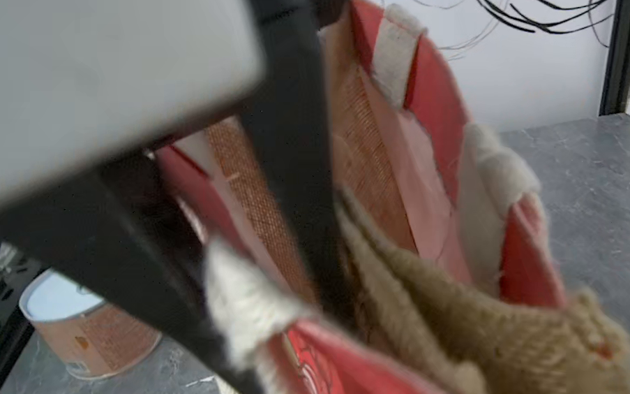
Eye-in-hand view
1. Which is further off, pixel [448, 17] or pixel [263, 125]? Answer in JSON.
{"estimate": "pixel [448, 17]"}
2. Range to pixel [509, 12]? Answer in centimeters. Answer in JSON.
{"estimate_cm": 63.8}
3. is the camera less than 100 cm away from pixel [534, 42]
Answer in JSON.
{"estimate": true}
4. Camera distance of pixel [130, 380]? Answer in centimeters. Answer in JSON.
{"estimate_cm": 40.3}
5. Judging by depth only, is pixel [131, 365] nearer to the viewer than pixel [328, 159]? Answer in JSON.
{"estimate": false}
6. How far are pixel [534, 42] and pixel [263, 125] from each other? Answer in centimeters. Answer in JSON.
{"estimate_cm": 66.7}
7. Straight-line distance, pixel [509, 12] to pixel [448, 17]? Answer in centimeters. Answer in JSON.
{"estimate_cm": 8.6}
